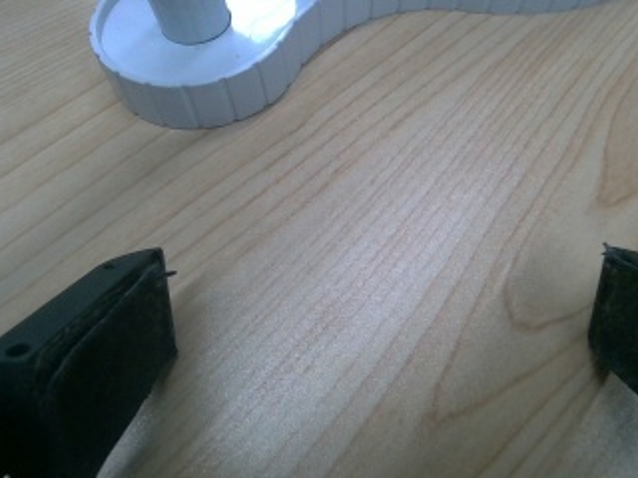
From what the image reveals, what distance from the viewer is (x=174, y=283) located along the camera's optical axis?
103 millimetres

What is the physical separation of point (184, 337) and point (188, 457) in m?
0.02

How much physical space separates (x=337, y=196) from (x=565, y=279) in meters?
0.06

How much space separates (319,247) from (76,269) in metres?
0.06

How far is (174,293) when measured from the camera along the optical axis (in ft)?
0.33

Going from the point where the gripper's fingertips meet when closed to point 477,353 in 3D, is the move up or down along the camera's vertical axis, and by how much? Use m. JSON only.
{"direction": "down", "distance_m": 0.017}

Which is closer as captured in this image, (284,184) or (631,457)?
(631,457)

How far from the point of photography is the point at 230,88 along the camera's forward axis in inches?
4.50

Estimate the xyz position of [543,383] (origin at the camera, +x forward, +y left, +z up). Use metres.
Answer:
(0.090, -0.048, -0.031)

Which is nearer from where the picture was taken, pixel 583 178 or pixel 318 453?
pixel 318 453

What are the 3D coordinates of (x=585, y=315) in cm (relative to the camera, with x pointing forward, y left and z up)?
(9.5, -6.0, -1.7)

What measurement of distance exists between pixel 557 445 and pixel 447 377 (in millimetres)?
24

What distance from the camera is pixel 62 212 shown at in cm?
11.3

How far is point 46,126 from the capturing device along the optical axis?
0.13 metres

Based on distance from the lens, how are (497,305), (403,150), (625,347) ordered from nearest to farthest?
(625,347) < (497,305) < (403,150)

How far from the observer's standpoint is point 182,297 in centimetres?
10.1

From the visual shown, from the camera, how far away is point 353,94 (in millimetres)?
127

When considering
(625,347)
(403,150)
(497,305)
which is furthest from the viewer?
(403,150)

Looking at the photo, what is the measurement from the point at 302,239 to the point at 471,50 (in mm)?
83

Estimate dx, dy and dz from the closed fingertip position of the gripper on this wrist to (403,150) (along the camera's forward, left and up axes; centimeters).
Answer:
(0.4, -0.9, 3.2)

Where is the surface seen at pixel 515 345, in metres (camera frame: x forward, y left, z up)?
(0.093, -0.043, -0.023)

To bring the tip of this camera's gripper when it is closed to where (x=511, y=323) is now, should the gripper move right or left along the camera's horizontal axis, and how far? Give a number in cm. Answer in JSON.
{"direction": "right", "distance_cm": 2.9}

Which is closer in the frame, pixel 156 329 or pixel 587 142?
pixel 156 329

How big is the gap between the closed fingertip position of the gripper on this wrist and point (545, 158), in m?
0.06

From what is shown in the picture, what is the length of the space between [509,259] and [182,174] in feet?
0.28

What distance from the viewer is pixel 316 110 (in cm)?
12.5

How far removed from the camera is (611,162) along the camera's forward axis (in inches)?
4.47
